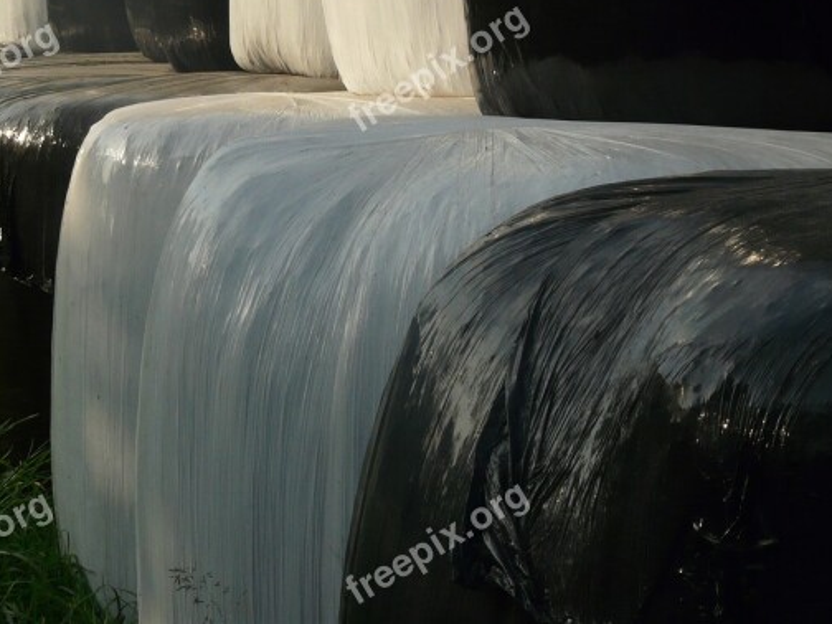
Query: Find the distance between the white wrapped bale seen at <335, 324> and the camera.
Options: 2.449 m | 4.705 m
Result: 4.705 m
